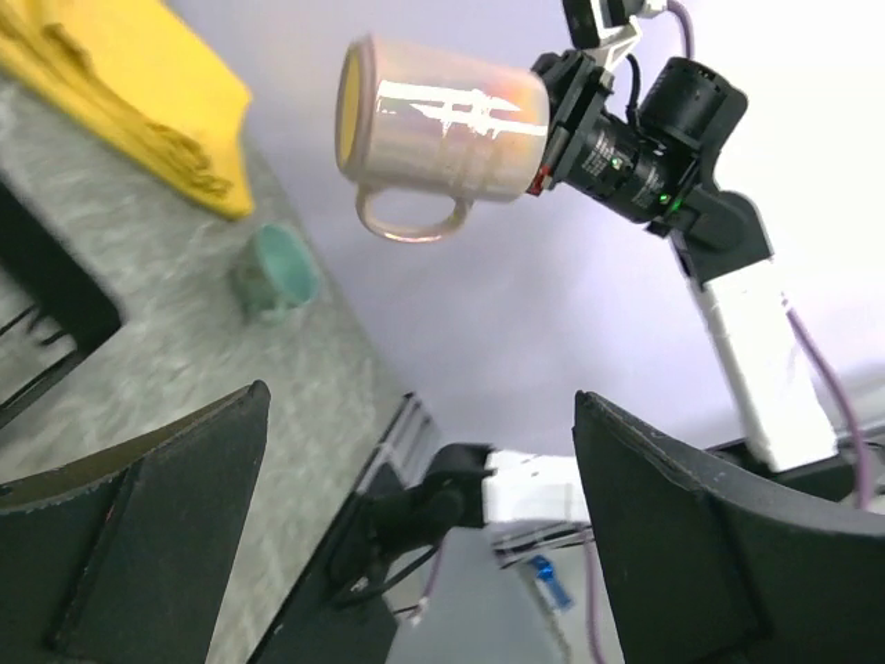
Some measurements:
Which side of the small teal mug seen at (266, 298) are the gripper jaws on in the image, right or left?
right
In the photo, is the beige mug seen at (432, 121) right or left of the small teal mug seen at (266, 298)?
right
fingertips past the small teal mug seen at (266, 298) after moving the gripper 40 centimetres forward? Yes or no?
Yes.
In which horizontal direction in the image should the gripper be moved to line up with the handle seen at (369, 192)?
left
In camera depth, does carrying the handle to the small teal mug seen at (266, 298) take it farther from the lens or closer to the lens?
farther
